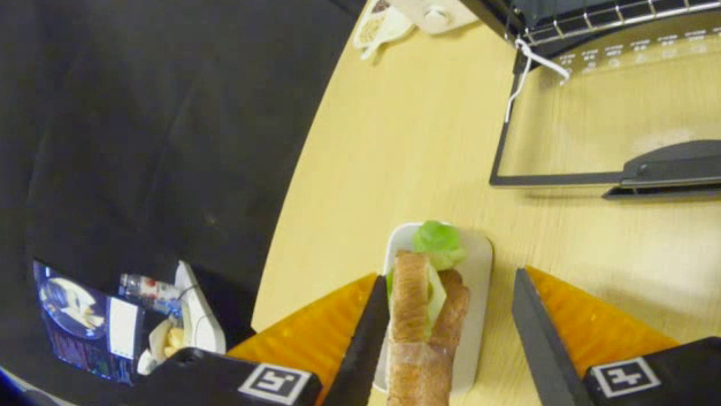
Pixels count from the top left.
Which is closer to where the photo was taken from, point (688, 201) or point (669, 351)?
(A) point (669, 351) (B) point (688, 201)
A
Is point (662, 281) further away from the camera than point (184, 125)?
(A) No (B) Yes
A
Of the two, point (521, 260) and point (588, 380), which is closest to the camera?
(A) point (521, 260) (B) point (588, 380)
B
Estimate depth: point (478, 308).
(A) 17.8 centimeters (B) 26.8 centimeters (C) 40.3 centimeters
B
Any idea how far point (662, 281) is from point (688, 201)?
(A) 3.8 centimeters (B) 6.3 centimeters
B
